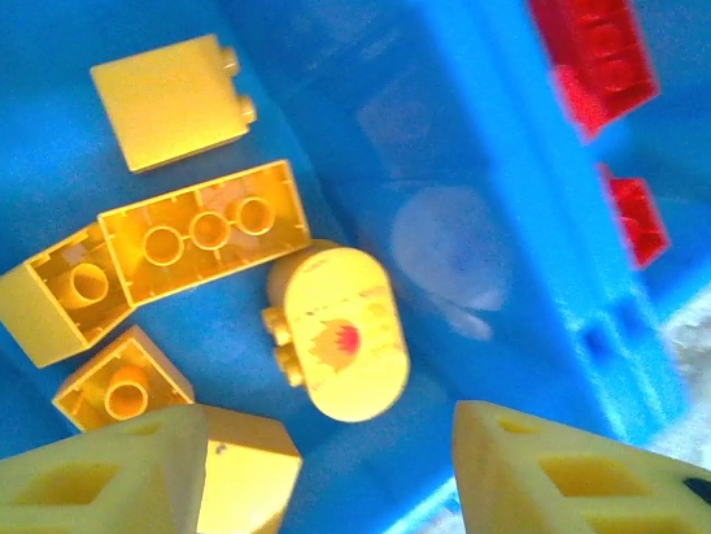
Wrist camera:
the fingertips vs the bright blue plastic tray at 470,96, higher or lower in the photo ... lower
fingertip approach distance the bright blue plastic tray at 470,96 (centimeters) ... 3.2
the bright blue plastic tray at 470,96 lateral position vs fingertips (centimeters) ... 2.7 right
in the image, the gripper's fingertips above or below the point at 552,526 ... above
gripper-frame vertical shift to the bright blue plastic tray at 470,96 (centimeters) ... 5.4 up
